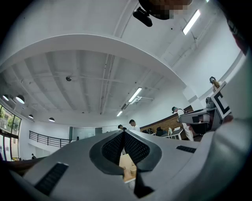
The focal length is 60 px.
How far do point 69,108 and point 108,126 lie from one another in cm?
387.0

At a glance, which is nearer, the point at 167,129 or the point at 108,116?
the point at 167,129

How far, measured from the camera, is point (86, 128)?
203.03 inches

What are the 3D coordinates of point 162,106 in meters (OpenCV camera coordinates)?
(2.133, 0.326, 2.912)

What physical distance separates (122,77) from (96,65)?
1.202 m

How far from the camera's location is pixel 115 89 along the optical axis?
3121mm

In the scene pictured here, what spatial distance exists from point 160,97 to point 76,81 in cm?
426.8

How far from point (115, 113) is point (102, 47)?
580.3 centimetres

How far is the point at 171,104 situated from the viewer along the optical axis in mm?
2483

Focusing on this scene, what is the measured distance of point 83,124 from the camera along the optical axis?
14.704ft

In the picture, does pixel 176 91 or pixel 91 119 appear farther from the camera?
pixel 91 119

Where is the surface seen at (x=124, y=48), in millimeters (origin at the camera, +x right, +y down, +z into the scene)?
(3, -669, 617)

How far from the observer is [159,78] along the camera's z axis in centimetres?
266.4

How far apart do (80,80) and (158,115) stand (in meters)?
4.397

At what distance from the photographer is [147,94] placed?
12.007 ft

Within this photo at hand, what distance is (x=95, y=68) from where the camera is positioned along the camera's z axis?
1.974m

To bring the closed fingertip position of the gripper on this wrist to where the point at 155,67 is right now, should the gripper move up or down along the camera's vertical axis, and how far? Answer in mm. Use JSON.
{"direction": "up", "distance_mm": 684}

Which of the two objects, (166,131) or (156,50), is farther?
(166,131)

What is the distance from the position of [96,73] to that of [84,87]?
3.672 ft

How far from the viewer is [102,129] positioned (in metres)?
5.748

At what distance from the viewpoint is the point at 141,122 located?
441.3 cm

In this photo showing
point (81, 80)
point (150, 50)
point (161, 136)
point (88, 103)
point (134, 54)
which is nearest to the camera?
point (134, 54)

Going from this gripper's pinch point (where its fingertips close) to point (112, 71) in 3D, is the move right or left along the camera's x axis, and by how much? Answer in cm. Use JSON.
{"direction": "left", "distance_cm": 46.7}

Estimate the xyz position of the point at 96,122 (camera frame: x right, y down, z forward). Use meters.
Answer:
(-2.496, 2.049, 5.038)

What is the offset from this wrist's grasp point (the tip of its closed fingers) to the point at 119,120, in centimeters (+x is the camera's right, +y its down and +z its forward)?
(-51.3, 193.8, 580.8)

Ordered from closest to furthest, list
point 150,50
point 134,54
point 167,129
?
point 134,54
point 150,50
point 167,129

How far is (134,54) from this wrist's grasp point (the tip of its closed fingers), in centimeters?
94.1
